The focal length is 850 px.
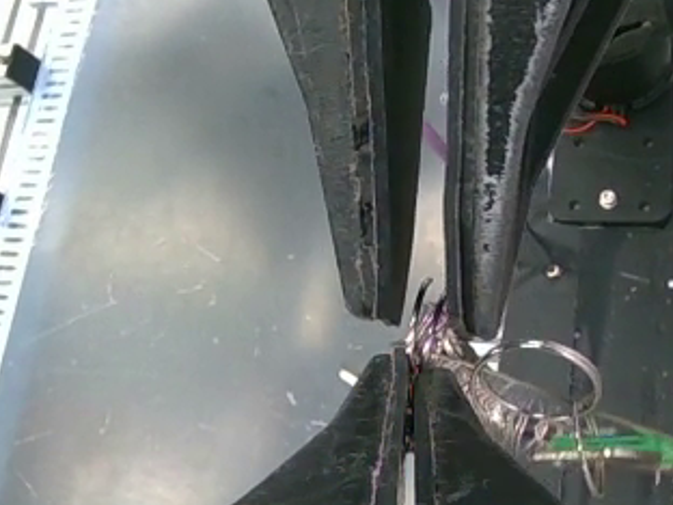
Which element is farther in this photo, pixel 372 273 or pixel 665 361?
pixel 665 361

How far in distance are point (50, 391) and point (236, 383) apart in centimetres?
14.5

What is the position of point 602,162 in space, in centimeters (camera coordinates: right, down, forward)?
(15.5, -5.2, 48.0)

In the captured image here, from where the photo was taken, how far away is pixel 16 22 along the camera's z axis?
735mm

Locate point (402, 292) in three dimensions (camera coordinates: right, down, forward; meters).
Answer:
(0.011, 0.007, 0.137)

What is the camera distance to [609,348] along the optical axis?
0.45 metres

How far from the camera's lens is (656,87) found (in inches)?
18.34

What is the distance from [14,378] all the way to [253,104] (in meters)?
0.26

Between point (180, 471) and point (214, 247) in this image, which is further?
point (214, 247)

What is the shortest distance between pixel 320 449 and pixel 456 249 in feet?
0.14

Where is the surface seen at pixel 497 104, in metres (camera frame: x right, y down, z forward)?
(0.022, -0.020, 0.113)

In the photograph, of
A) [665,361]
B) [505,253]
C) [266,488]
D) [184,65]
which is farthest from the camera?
[184,65]

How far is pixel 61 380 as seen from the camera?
59.6cm

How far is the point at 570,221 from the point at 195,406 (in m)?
0.26

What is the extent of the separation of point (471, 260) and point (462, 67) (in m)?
0.03

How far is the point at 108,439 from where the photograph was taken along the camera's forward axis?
0.57 metres

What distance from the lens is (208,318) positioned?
0.56 m

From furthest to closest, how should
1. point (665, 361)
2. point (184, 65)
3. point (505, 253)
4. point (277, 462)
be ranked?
point (184, 65)
point (277, 462)
point (665, 361)
point (505, 253)

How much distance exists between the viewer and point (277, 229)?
1.850 feet

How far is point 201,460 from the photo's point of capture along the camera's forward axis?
1.746ft

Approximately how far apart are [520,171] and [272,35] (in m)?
0.53

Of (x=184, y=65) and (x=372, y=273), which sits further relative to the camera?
(x=184, y=65)

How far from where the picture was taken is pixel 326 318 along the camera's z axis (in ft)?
1.73
